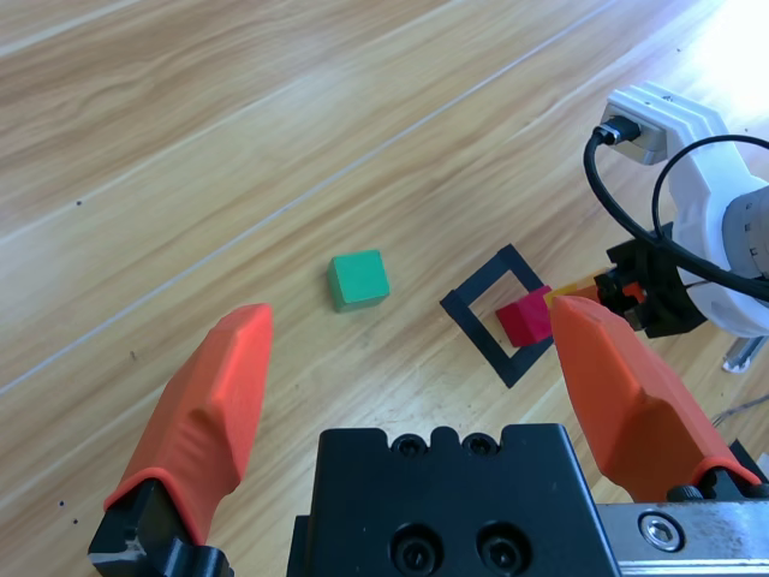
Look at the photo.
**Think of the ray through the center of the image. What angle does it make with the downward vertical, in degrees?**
21

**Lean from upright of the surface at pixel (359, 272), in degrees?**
89

